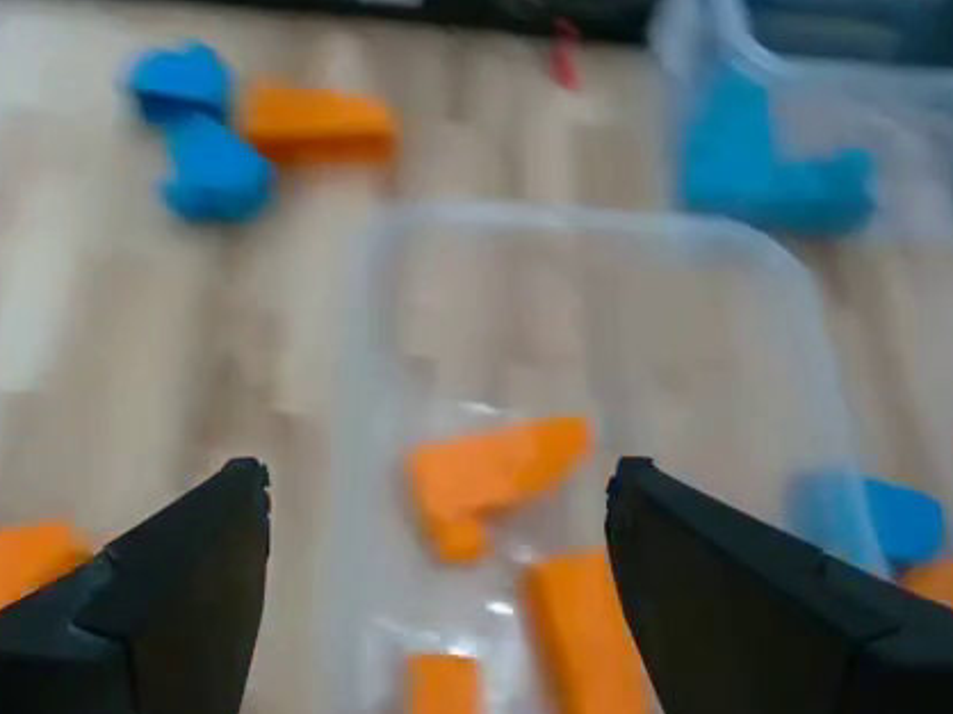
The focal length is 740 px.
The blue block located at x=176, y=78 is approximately 2 inches in width.
